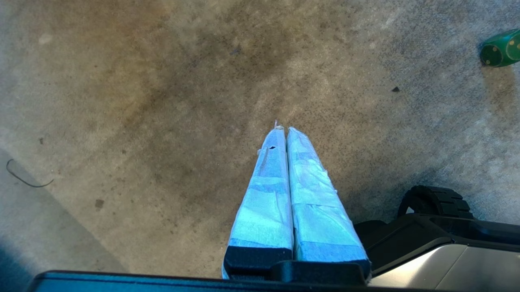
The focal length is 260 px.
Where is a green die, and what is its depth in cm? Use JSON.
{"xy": [499, 53], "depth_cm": 44.8}
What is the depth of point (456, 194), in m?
0.464
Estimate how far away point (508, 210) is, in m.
0.562
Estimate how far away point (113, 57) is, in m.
0.501
